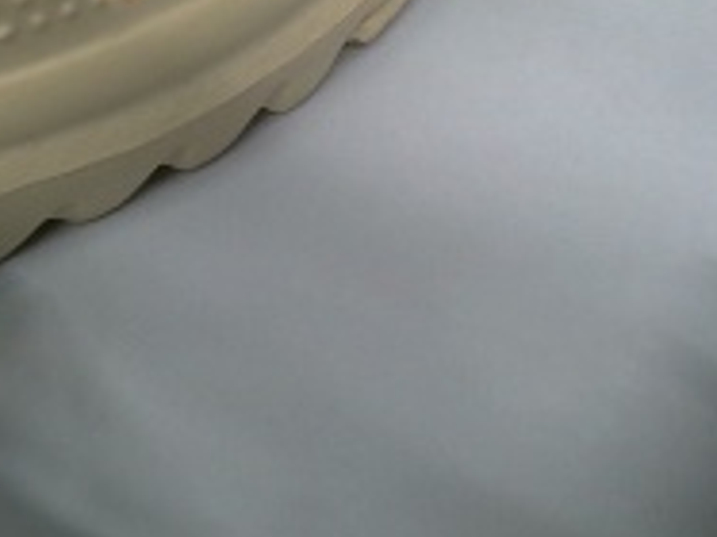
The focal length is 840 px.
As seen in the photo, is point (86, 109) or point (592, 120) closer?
point (86, 109)

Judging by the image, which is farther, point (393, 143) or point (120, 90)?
point (393, 143)

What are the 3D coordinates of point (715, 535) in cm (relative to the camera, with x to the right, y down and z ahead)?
(4.1, 3.1, 10.2)

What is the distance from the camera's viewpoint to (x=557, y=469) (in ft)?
0.341

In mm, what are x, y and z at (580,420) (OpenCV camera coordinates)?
(27, 18, 106)

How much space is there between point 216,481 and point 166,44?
52 mm

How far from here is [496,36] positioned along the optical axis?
0.420 feet

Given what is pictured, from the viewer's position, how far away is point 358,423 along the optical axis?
104mm

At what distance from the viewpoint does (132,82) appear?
0.094 meters

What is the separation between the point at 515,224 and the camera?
0.116 meters

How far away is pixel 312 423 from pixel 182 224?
32 mm

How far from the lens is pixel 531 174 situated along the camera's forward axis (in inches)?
4.69

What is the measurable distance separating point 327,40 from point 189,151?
0.080 feet

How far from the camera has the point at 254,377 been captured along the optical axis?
10.6 cm

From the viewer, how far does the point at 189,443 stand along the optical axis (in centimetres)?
10.2

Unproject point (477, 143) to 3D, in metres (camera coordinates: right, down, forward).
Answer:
(0.017, -0.018, 0.120)

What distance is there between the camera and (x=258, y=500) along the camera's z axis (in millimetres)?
100

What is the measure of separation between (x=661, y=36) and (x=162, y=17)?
7.9cm

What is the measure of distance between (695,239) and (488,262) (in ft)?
0.093

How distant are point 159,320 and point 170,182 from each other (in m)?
0.020

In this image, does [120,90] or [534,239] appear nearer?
[120,90]
